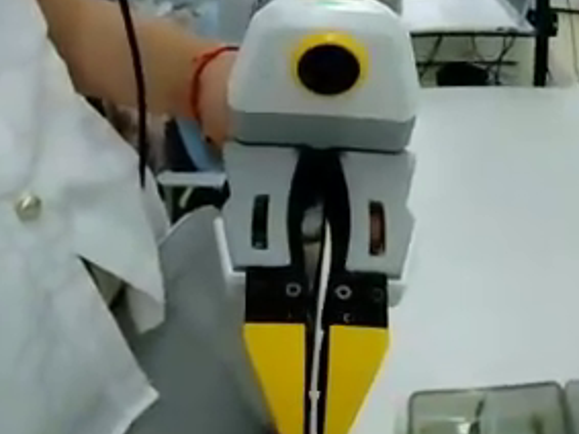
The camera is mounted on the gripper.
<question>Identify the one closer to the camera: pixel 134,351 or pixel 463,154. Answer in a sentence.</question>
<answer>When pixel 134,351 and pixel 463,154 are compared by distance to the camera, the closer is pixel 134,351.</answer>
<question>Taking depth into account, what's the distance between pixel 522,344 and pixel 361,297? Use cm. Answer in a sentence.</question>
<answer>Going straight from pixel 522,344 to pixel 361,297 covers 26.9 centimetres.</answer>
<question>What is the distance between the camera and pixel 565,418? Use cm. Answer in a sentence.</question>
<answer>From the viewpoint of this photo, pixel 565,418 is 23.7 centimetres away.</answer>
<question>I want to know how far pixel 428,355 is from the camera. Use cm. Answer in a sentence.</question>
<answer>Along the camera's viewing axis, pixel 428,355 is 34.9 centimetres out.</answer>
